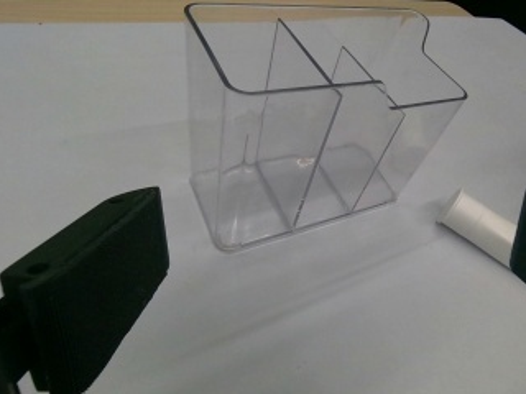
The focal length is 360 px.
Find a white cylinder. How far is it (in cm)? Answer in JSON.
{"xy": [479, 224], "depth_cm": 22.5}
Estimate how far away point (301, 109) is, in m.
0.129
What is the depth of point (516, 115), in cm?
36.3
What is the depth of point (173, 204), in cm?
19.9
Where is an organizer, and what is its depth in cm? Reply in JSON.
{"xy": [313, 123], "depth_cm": 13.9}
